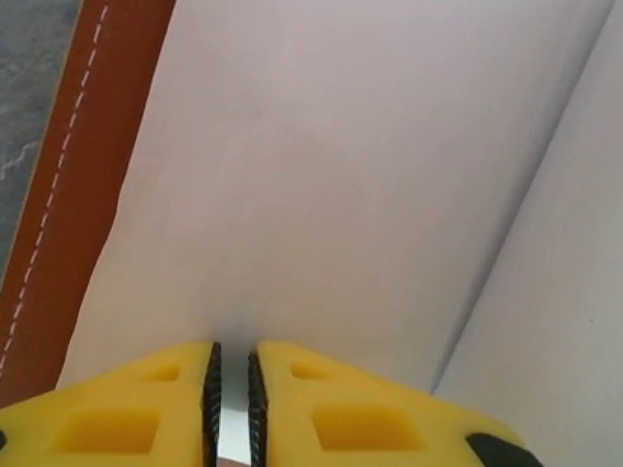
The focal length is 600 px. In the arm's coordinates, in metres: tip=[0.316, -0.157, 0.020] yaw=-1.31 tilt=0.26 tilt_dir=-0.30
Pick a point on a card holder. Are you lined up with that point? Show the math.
Card holder: at (356, 118)
Where the gripper would land: (234, 366)
Error right in the picture ~ 0.019 m
Error up in the picture ~ 0.039 m
Picture right, in the arm's axes = (cos(yaw), sin(yaw)) = (cos(-1.31), sin(-1.31)) = (0.258, -0.966)
Picture up, in the arm's axes = (-sin(yaw), cos(yaw)) = (0.966, 0.258)
Move = error right * picture right + error up * picture up = 0.019 * (0.258, -0.966) + 0.039 * (0.966, 0.258) = (0.043, -0.008) m
New position = tip + move = (0.316, -0.157) + (0.043, -0.008) = (0.359, -0.165) m
Length of the move = sqrt(0.043**2 + (-0.008)**2) = 0.044 m
Lined up (within 0.02 m)? 0.044 >= 0.02, so no
